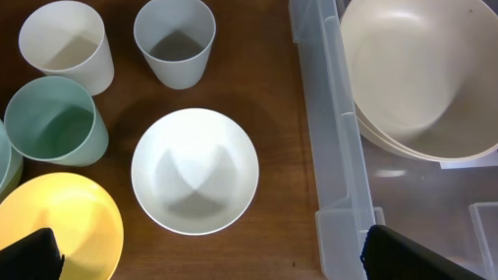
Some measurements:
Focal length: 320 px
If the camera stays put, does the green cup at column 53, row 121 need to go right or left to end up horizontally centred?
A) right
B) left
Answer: A) right
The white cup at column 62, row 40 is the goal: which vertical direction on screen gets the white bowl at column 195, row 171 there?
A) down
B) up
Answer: B) up
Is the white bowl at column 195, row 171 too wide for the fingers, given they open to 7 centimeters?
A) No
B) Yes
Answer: B) Yes
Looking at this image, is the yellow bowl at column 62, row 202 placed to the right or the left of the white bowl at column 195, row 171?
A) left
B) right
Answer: A) left
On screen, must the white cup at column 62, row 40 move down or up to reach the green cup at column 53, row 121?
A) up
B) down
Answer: B) down
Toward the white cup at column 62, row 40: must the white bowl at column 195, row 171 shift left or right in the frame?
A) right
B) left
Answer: B) left
